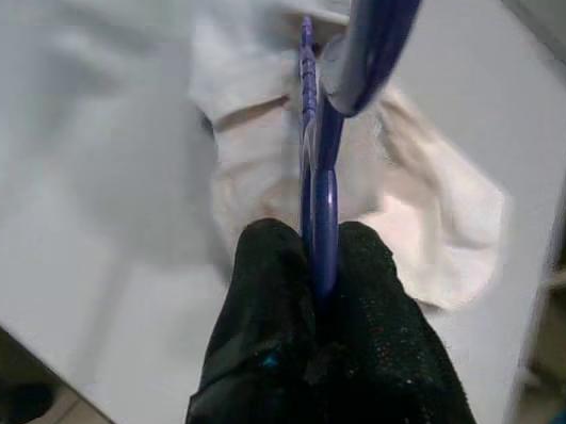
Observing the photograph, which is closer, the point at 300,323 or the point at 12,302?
the point at 300,323

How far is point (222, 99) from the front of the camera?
261mm

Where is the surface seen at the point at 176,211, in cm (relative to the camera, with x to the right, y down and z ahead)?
(-6.6, 0.0, 26.7)

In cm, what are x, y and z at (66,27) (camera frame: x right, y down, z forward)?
(-14.4, -12.3, 28.4)

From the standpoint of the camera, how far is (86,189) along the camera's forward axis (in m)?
0.250

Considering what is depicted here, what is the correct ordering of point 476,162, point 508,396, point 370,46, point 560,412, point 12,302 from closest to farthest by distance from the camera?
point 370,46 → point 12,302 → point 508,396 → point 476,162 → point 560,412

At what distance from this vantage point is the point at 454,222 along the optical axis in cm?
35.6

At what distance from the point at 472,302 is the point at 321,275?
12.22 inches

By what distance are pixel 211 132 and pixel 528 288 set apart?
11.94 inches

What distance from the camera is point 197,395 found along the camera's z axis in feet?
0.201

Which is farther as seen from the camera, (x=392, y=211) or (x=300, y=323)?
(x=392, y=211)

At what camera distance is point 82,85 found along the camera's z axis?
0.894 ft

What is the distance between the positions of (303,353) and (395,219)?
282 millimetres

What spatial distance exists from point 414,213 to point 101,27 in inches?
10.44

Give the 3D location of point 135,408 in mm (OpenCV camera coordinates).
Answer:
(-75, 101, 220)

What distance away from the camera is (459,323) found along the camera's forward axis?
1.077 ft

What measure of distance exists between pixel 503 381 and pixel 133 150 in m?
0.316

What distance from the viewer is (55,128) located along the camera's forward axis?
0.838 ft

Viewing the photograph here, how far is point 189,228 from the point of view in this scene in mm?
266

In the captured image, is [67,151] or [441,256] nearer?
[67,151]

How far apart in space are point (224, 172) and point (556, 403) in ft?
3.509

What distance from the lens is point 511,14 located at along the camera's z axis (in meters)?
0.575

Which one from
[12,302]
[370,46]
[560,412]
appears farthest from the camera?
[560,412]
